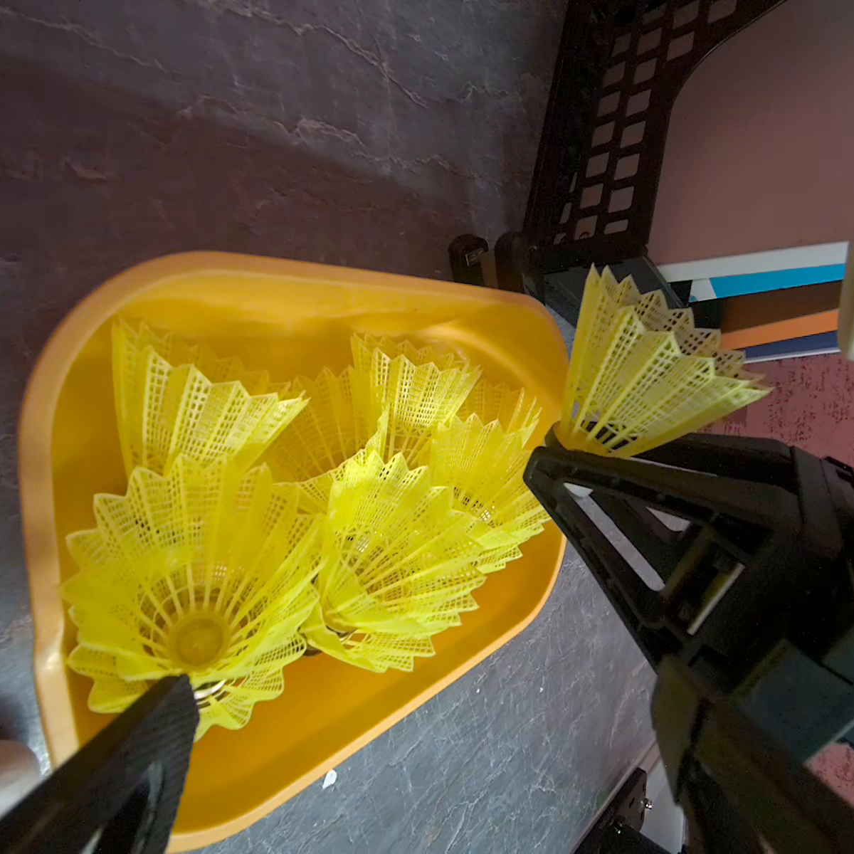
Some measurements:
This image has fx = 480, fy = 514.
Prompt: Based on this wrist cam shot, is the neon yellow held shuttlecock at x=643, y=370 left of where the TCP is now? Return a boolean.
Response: False

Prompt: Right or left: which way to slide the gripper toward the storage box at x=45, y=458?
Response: Left

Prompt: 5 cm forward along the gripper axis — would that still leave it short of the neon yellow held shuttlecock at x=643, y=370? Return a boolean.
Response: True

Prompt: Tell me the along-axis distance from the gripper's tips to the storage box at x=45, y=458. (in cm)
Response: Approximately 3.1 cm

